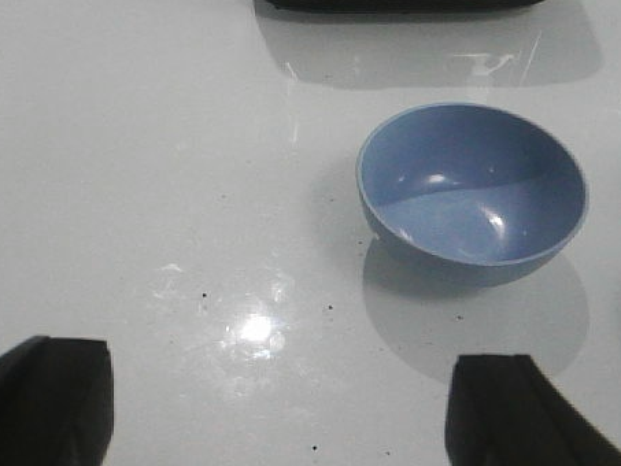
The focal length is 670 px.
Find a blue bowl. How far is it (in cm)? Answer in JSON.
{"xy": [473, 196], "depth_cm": 46.0}
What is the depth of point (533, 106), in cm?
53.0
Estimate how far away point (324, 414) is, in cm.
36.8
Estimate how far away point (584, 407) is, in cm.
36.9
